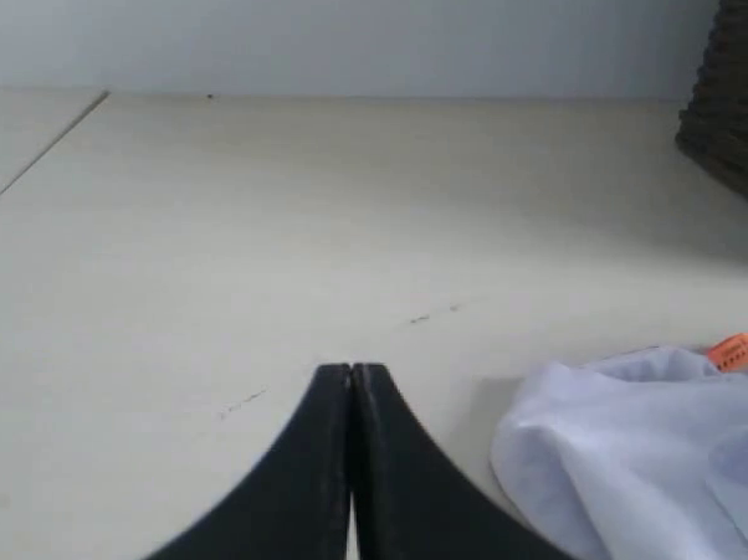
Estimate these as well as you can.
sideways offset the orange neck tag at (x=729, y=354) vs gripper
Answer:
20.3cm right
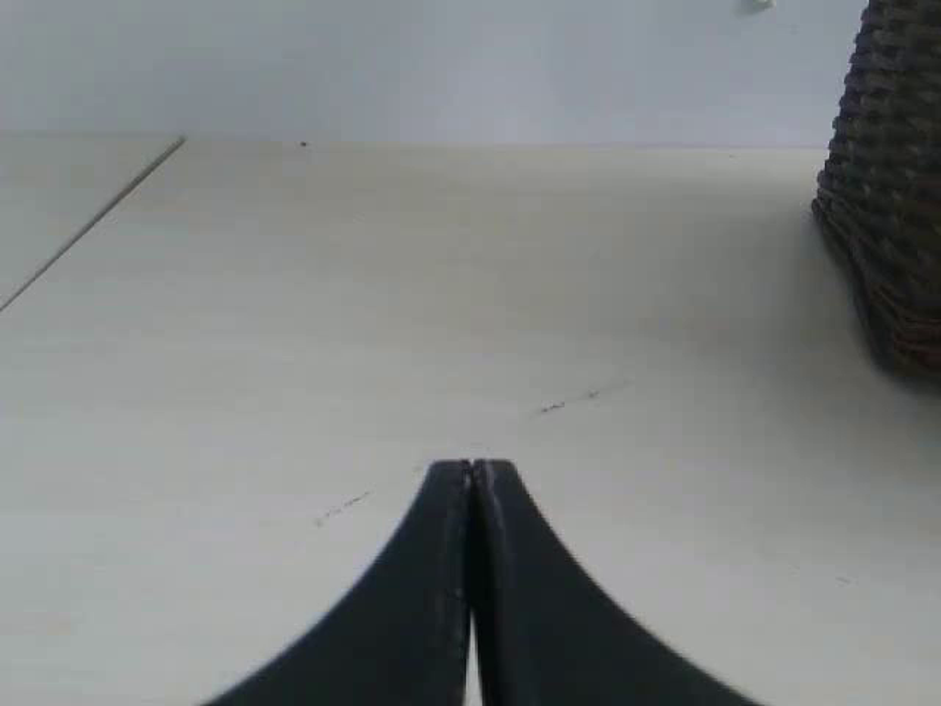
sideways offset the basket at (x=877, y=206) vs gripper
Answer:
24.9cm right
